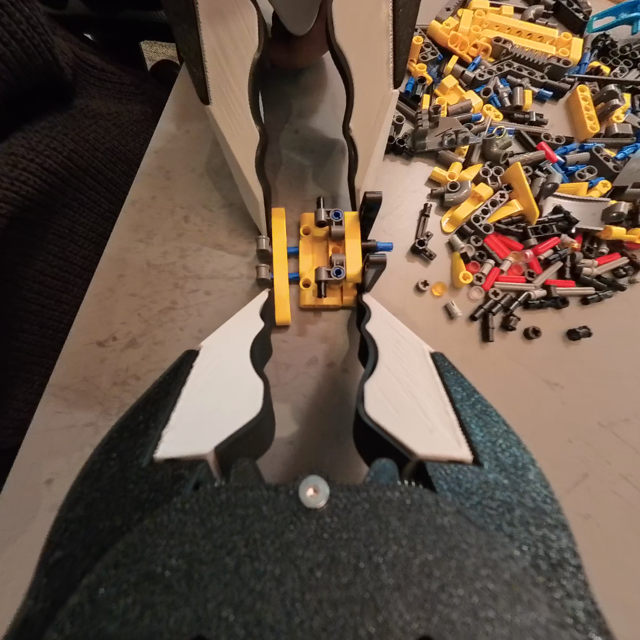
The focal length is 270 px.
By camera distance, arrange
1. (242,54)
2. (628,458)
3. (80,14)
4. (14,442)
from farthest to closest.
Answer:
(80,14) > (14,442) > (628,458) > (242,54)

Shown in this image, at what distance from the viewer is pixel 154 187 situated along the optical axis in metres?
0.17

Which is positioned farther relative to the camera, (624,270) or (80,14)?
(80,14)

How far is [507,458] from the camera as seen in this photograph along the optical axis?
0.06 metres

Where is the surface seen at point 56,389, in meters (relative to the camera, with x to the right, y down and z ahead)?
(-0.137, 0.036, 0.140)

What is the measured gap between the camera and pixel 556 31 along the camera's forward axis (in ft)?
0.65

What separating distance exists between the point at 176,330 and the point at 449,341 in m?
0.15

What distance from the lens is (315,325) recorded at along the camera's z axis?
0.15m

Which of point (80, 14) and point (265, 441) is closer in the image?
point (265, 441)

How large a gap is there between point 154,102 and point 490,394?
1.002ft

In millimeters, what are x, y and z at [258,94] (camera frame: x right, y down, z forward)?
(-30, -109, 131)

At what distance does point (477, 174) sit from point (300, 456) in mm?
199

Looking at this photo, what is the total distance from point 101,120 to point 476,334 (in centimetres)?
26.6

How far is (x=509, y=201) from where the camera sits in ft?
0.55

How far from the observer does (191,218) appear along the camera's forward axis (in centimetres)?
16.5

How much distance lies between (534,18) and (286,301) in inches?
11.42

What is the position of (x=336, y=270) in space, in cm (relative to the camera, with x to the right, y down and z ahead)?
(0.8, -2.5, 13.6)

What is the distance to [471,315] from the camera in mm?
154

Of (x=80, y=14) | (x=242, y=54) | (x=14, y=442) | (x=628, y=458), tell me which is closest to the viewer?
(x=242, y=54)

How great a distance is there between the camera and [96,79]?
0.18 metres

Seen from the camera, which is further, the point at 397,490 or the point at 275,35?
the point at 275,35

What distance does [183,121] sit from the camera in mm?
180

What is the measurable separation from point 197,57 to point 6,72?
0.331ft
